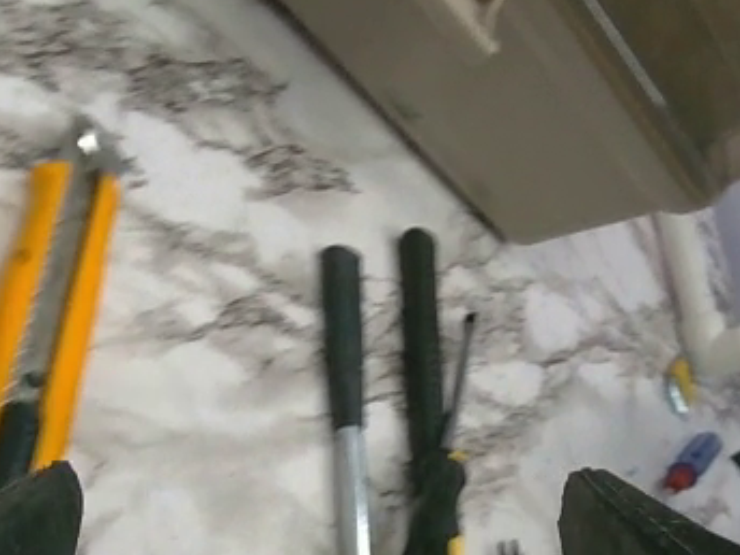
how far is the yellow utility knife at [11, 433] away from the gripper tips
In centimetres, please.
around 11.1 cm
